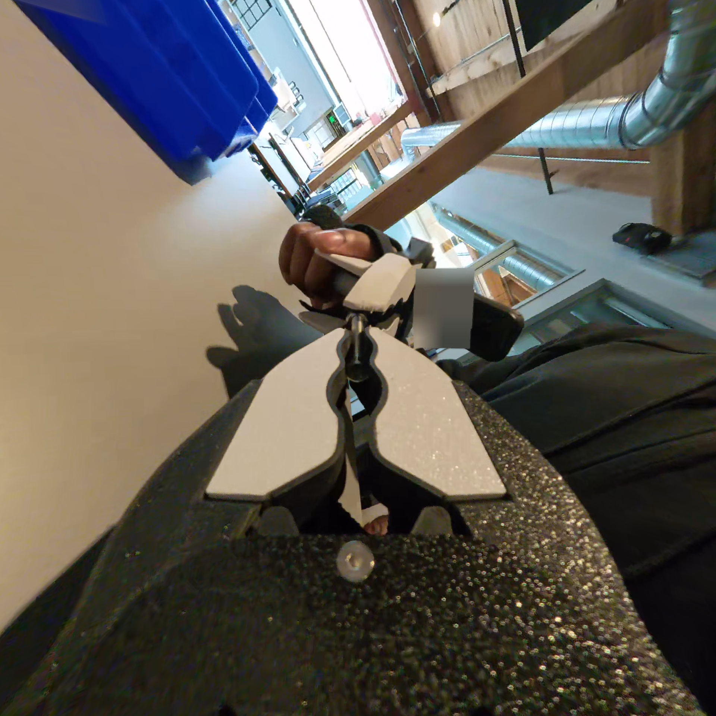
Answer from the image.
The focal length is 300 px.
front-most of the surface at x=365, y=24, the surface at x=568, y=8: The surface at x=568, y=8
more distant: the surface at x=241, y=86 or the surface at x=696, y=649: The surface at x=241, y=86
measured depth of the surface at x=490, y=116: 1.49 meters
